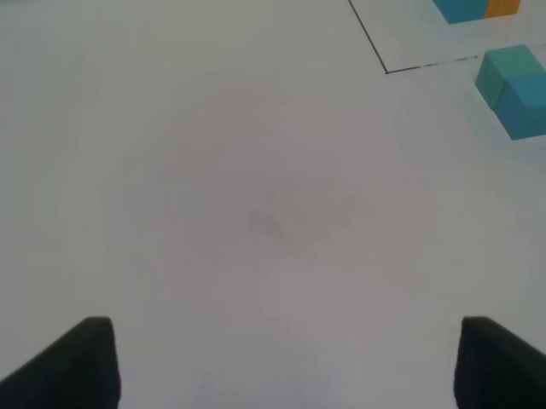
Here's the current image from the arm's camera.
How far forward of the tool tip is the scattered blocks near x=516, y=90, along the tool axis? 36.0 centimeters.
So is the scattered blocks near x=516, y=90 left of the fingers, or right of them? Easy: right.
